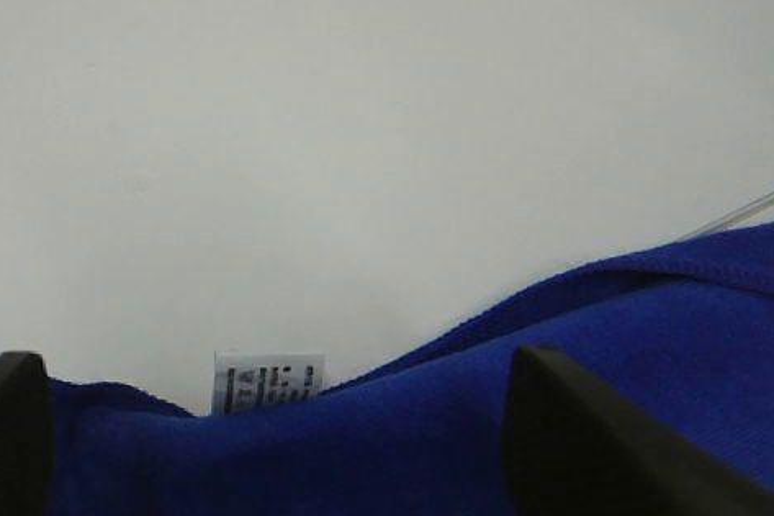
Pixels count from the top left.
Q1. How far are the gripper fingertips from the small white printed tag at (267,382)?
(1) 14.2 cm
(2) 9.6 cm
A1. 2

